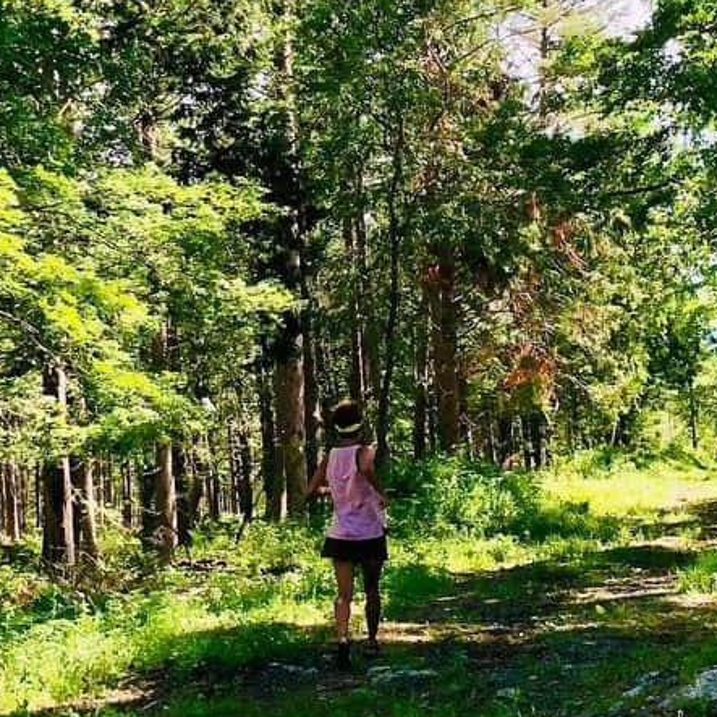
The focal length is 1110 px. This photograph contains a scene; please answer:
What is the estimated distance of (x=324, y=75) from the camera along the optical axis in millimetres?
16451

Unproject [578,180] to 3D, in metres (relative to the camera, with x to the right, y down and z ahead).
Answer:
(2.89, -2.36, 14.26)

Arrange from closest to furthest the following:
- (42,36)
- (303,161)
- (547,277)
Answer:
(42,36) → (303,161) → (547,277)

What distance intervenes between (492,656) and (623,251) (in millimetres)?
20415

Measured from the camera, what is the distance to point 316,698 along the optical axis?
7.33m

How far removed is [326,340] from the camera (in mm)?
29417

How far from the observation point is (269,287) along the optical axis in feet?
51.4

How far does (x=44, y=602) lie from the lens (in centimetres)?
1243

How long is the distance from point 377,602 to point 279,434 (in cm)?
997

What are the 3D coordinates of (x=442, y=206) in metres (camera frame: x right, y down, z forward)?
(1.40, -2.55, 18.13)

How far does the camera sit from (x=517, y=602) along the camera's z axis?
10.8m

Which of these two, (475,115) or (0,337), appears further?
(475,115)

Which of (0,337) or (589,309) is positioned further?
(589,309)

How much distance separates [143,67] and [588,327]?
12.2 m

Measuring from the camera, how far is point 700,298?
23.9 m

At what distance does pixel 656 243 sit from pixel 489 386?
4.77m

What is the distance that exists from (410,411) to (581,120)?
17577 mm

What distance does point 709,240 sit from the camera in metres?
13.4

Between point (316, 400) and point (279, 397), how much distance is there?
4789mm

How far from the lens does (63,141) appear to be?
12.3 meters

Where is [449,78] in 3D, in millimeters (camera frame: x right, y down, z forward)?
(1534, -4742, 18184)

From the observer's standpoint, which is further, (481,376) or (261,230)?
(481,376)

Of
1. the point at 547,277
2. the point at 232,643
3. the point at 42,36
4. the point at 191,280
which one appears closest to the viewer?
the point at 232,643
